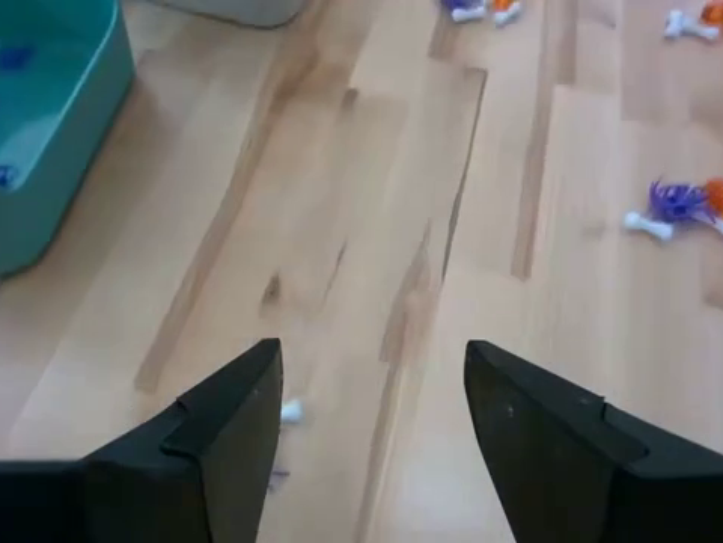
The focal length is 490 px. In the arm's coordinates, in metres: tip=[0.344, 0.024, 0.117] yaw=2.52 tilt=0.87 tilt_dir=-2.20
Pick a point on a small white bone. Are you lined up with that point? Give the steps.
Small white bone: at (636, 223)
Spot straight below the gripper: (352, 458)
Offset right in the picture ≈ 0.160 m
Offset up in the picture ≈ 0.122 m
Picture right, in the arm's axes = (cos(yaw), sin(yaw)) = (cos(2.52), sin(2.52)) = (-0.813, 0.582)
Picture up, in the arm's axes = (-sin(yaw), cos(yaw)) = (-0.582, -0.813)
Move = offset right * picture right + offset up * picture up = 0.160 * (-0.813, 0.582) + 0.122 * (-0.582, -0.813) = (-0.201, -0.006) m
Goal = tip + move = (0.344, 0.024) + (-0.201, -0.006) = (0.143, 0.018) m
Distance to move = sqrt((-0.201)^2 + (-0.006)^2) = 0.201 m
Lined up (within 0.02 m)? 0.201 >= 0.02, so no
